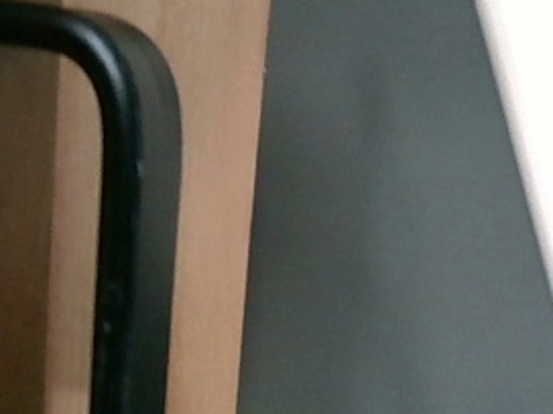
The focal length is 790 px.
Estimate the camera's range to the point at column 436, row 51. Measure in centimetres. 37.4
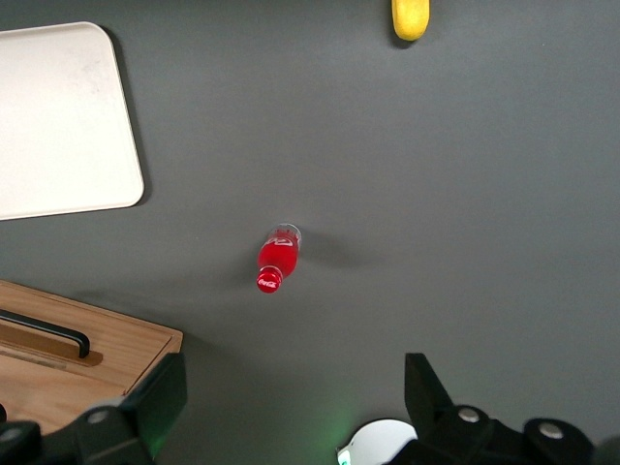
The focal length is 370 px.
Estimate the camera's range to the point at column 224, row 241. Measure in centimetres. 62.0
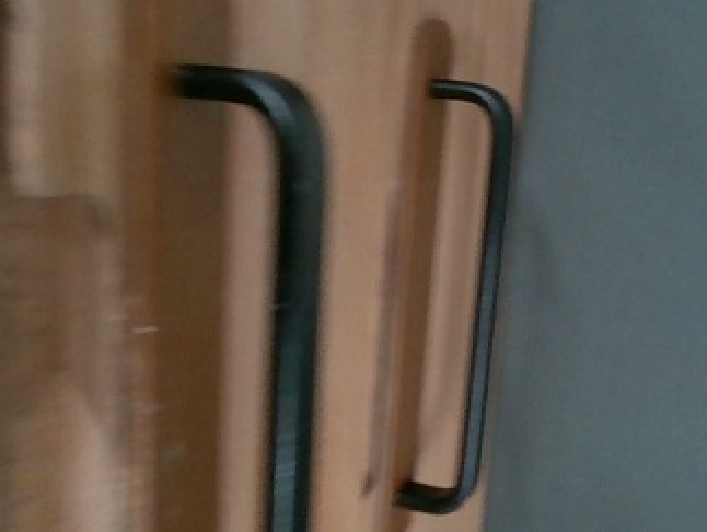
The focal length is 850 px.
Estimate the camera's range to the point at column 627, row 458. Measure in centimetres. 43.0
